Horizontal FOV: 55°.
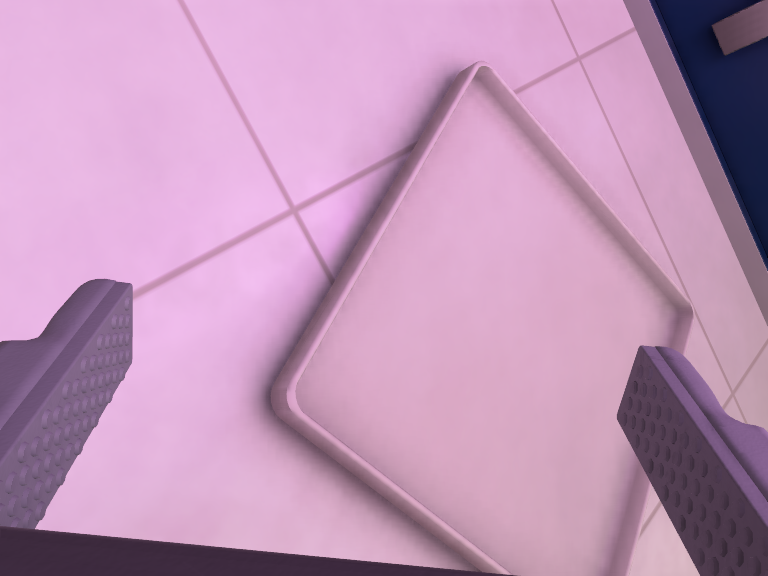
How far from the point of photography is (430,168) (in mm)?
435

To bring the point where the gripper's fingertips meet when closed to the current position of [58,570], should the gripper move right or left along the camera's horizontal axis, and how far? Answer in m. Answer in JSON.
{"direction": "left", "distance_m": 0.031}

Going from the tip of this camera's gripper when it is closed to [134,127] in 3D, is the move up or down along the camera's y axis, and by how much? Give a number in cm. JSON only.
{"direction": "up", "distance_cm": 8.7}

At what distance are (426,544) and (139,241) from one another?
21.3cm

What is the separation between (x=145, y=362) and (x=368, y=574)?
26.1cm

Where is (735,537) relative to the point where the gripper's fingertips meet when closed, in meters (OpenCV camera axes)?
(0.056, 0.026, -0.045)

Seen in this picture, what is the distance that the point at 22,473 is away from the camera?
4.23 inches

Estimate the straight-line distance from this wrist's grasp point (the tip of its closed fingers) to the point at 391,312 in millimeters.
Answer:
233

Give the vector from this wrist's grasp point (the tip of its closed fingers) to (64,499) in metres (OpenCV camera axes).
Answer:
(-0.125, 0.068, 0.121)

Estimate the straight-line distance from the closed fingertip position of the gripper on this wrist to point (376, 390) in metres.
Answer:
0.220

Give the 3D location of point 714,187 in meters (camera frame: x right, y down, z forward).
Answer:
(0.376, -0.114, 0.836)

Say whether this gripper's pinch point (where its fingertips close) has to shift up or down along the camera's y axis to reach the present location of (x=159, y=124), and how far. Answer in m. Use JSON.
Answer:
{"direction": "up", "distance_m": 0.090}

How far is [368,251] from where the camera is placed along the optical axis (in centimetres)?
37.2

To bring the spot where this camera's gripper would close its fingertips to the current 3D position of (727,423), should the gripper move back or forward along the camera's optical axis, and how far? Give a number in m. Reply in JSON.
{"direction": "back", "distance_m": 0.028}

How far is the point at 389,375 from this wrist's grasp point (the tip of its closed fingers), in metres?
0.226

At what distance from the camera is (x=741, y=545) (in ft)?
0.384

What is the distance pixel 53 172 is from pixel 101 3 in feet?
0.281

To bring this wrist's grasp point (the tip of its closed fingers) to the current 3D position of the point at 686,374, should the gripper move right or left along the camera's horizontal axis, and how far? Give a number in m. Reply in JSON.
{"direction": "right", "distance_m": 0.062}

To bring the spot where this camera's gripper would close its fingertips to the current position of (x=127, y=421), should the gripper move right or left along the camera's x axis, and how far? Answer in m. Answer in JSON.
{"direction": "left", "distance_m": 0.107}

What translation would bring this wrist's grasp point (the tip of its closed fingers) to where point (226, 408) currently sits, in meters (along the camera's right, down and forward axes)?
(-0.072, 0.040, 0.169)
